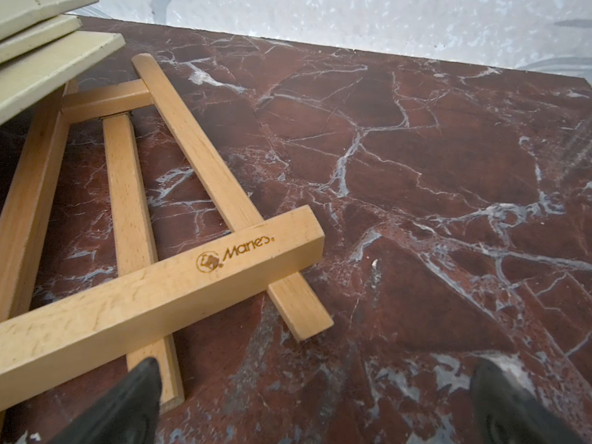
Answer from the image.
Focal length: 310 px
Input: What is the lateral distance, with direction, from the gripper tips to the narrow wooden strip at x=303, y=312?
Output: Left by 0.006 m
Input: how far do the fingers have to go forward to get to the narrow wooden strip at x=303, y=312
Output: 0.058 m
